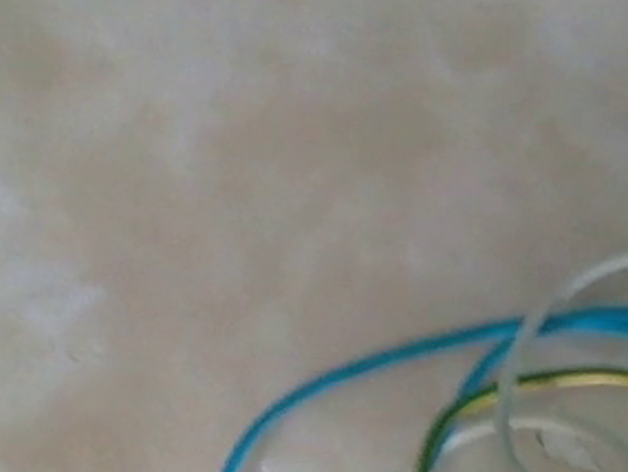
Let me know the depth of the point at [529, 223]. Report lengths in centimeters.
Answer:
11.2 cm
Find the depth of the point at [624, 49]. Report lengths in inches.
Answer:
4.2 in
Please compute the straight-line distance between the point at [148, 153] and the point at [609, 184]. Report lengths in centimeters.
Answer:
6.8 cm
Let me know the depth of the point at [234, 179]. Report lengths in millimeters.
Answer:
131 mm
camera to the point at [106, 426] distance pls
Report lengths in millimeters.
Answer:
138 mm
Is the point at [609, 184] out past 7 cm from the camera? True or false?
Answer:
True
